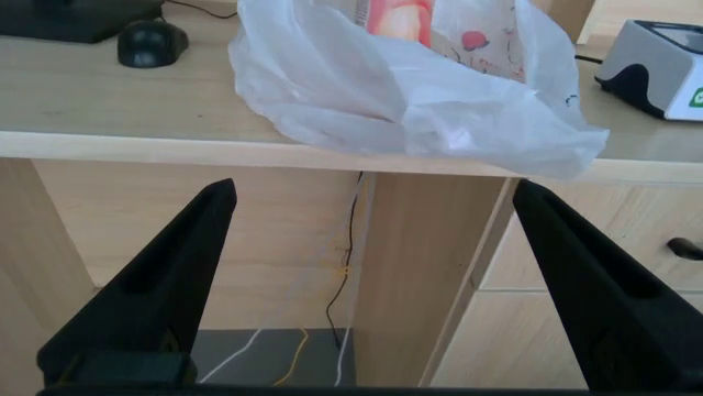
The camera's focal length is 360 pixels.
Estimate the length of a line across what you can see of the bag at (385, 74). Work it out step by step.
Real size ~ 27.0 cm
Endpoints: (230, 60), (578, 92)
Size in the image = sqrt((578 - 230)**2 + (92 - 60)**2) = 349 px
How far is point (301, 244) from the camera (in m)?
0.92
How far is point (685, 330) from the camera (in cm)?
7.1
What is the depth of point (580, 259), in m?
0.09
